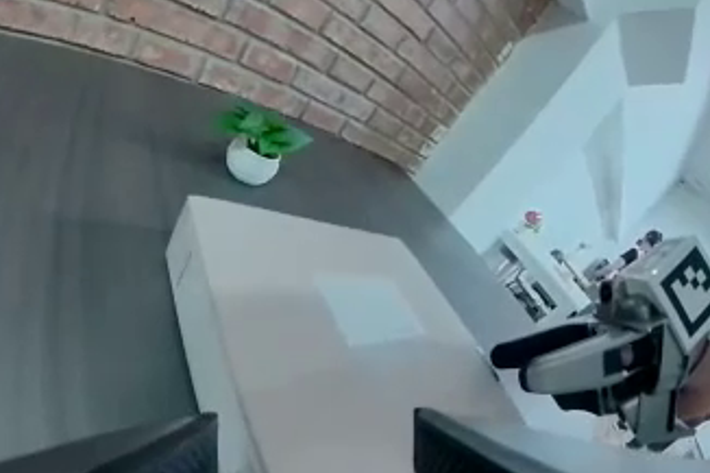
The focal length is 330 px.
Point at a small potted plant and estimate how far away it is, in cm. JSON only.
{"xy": [262, 136], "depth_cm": 33.9}
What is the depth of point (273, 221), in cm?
24.3
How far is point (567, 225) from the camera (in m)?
2.26
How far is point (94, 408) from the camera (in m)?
0.14
